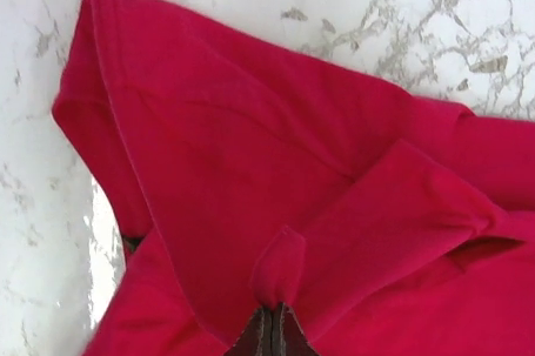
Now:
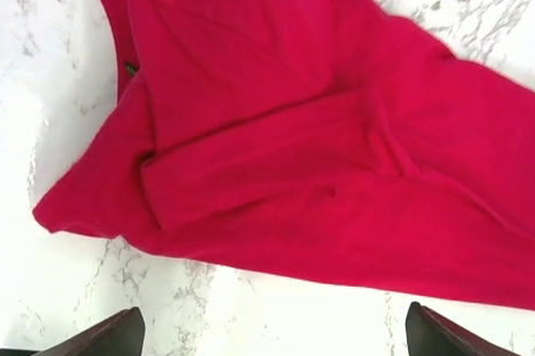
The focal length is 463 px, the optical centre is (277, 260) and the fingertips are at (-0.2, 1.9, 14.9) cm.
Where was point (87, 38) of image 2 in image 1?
[85, 216]
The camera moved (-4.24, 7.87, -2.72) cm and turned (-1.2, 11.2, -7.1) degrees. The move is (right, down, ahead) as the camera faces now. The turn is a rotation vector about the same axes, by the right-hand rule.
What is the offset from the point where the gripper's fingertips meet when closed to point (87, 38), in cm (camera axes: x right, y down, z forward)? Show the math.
Match in image 1: (85, 216)
Lens distortion: small
Corrected for the turn = (85, 216) rotated by (1.2, -11.2, 7.1) degrees = (-24, 169)
Parallax in y = 169 - 38 = 131 px
Pixels from centre = 169 - 260 = -91 px
Depth = (focal length · move down - pixels from centre · move ahead) / parallax = (463 · 7.87 - (-91) · (-2.72)) / 131 = (3643.81 - 247.52) / 131 = 3396.29 / 131 = 25.9 cm
Right of the camera ≈ -10.7 cm
Down from the camera ≈ -12.6 cm
Offset = (right, down, depth) - fingertips = (-10.7, -12.6, 25.9) - (-0.2, 1.9, 14.9) = (-10.5, -14.5, 11.0) cm
Between the fingers? no
